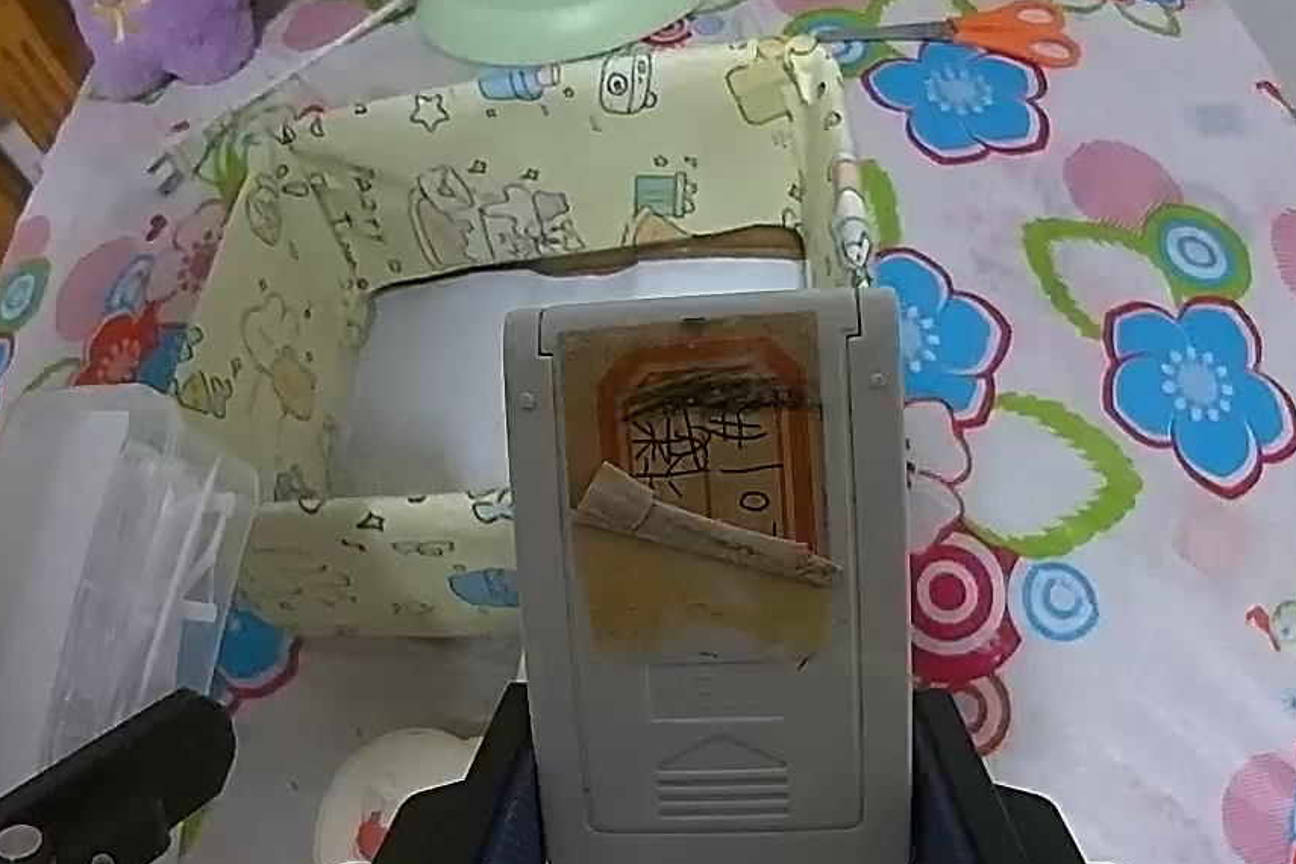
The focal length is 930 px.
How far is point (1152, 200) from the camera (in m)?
0.35
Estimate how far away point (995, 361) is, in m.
0.32
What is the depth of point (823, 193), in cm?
26.3
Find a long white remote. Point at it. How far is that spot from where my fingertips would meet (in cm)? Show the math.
Where the fingertips would meet: pixel (735, 733), depth ≈ 12.9 cm
Long white remote: pixel (705, 461), depth ≈ 9.8 cm
Ahead = object depth - fingertip depth = 9.8 - 12.9 = -3.1 cm
Right of the fingertips ≈ -0.3 cm
Down from the fingertips ≈ -3.8 cm
Distance = √(ahead² + right² + down²) = √((-3.1)² + (-0.3)² + (-3.8)²) = 4.9 cm
